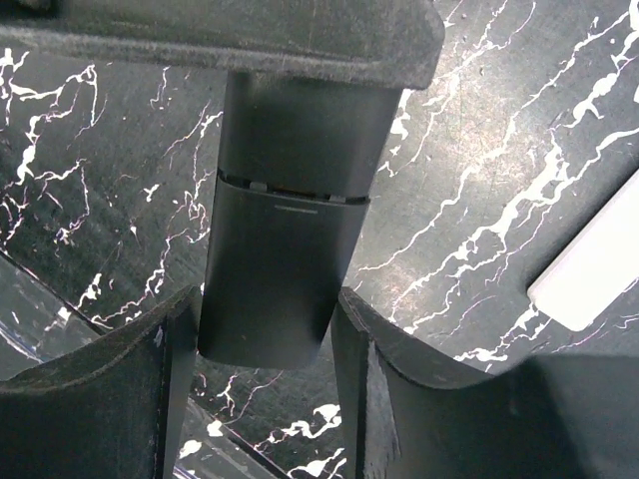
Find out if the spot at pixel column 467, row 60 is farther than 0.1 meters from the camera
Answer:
Yes.
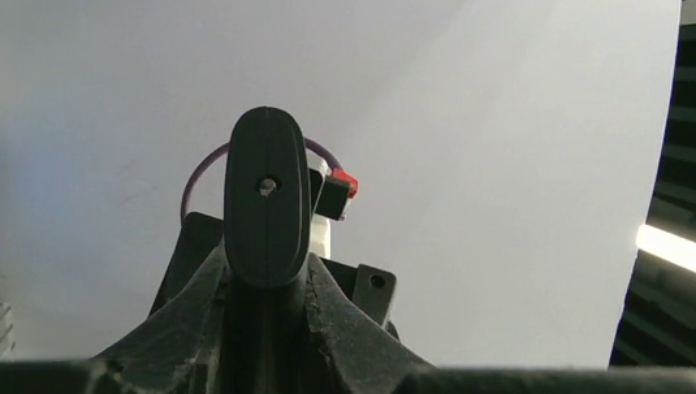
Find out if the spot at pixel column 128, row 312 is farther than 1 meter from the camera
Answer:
No.
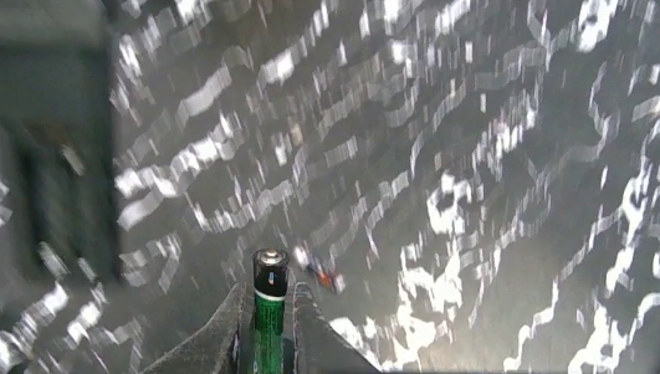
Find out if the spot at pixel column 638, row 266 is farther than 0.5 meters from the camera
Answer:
No.
